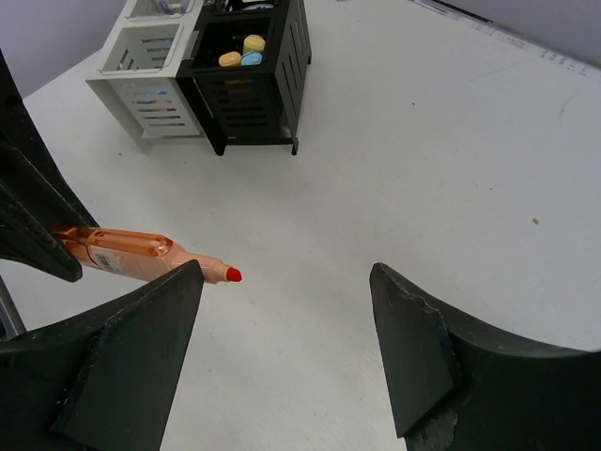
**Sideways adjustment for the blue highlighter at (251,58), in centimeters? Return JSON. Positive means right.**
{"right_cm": -4.6}

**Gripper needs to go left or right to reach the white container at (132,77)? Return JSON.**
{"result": "left"}

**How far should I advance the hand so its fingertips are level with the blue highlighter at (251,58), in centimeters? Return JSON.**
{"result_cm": 28.5}

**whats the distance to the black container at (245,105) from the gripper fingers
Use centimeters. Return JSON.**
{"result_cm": 31.4}

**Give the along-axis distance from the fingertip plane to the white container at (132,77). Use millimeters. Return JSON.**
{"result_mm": 288}

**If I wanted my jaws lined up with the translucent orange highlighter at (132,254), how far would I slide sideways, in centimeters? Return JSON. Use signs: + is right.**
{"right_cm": -6.7}

